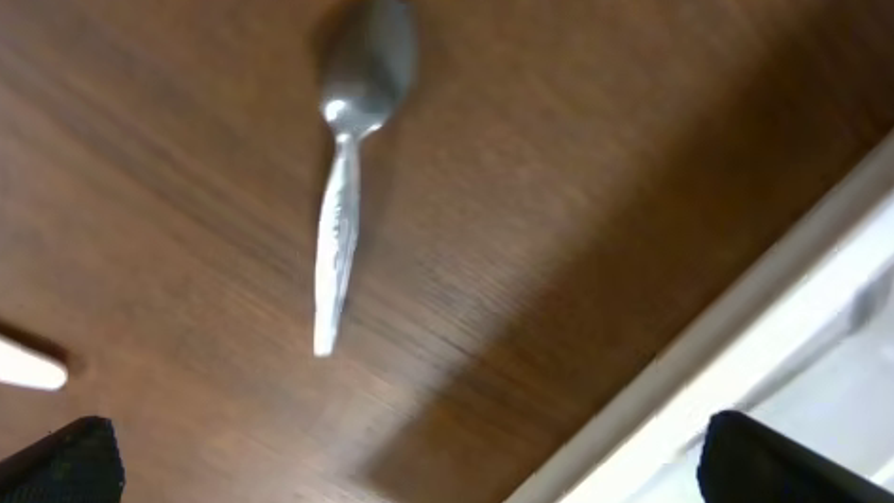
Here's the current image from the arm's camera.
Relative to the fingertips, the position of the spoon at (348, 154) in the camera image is higher.
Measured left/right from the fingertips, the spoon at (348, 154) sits 2.2 centimetres to the left.
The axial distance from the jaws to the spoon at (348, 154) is 12.5 centimetres.
